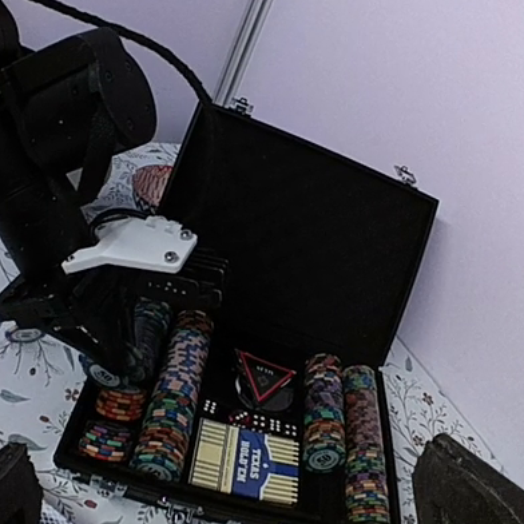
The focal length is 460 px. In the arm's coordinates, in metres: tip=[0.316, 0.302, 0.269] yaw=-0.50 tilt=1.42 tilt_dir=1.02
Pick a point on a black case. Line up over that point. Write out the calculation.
Black case: at (321, 237)
Going straight down, the gripper lands: below the image
Offset right in the image ≈ 0.157 m
Offset up in the image ≈ 0.349 m
Image right, in the arm's axes = (cos(yaw), sin(yaw)) = (cos(-0.50), sin(-0.50)) = (0.878, -0.479)
Image up, in the arm's axes = (-sin(yaw), cos(yaw)) = (0.479, 0.878)
Move = offset right * image right + offset up * image up = 0.157 * (0.878, -0.479) + 0.349 * (0.479, 0.878) = (0.305, 0.231) m
Target = tip + move = (0.316, 0.302) + (0.305, 0.231) = (0.621, 0.533) m
Length of the move = sqrt(0.305^2 + 0.231^2) = 0.383 m
Lined up already (within 0.02 m)? 0.383 >= 0.02, so no
